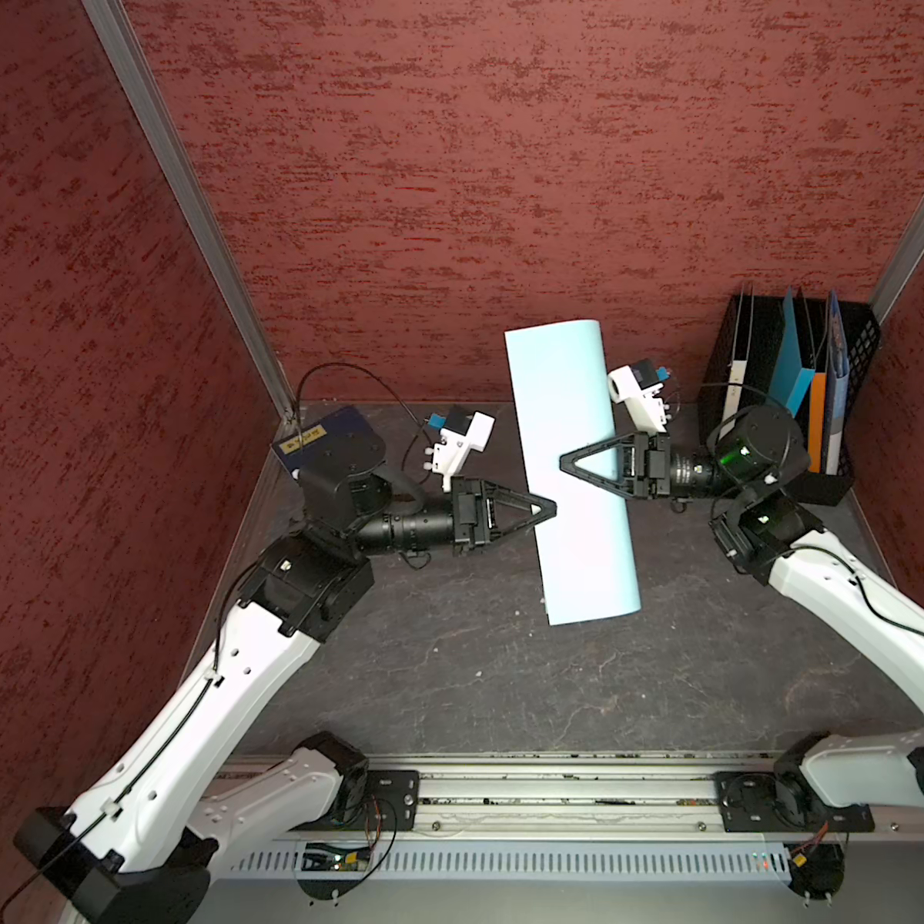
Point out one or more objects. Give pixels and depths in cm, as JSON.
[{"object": "dark blue box", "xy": [340, 446], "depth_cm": 46.8}, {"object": "blue patterned book", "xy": [836, 361], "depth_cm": 92.4}, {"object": "orange book", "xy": [820, 380], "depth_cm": 88.5}, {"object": "aluminium front rail", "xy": [475, 821], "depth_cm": 74.3}]
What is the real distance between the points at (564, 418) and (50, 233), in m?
0.642
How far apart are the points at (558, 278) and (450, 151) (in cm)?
27.9
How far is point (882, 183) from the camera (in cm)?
89.3
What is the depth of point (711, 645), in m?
0.898
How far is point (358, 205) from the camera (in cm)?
91.4
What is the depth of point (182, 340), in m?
0.897
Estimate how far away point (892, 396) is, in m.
1.036
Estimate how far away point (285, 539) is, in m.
0.492
